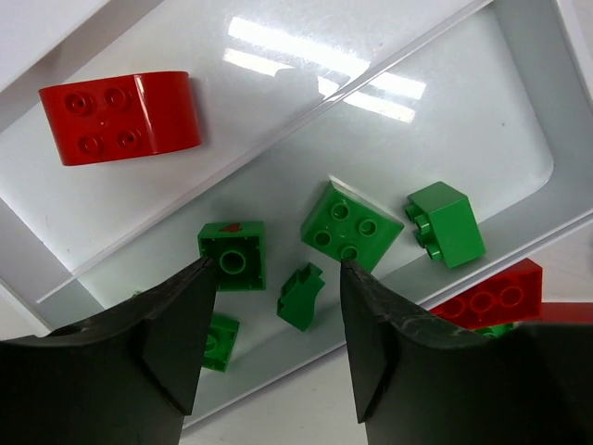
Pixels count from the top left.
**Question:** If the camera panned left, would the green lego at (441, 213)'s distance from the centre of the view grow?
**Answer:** yes

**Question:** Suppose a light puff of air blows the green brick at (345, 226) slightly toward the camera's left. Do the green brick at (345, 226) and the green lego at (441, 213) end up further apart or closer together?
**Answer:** further apart

